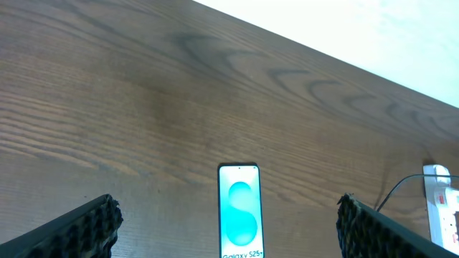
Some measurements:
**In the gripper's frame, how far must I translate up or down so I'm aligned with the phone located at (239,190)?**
19.2 centimeters down

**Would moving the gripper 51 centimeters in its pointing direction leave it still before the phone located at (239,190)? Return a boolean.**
false

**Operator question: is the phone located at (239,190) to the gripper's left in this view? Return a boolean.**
false

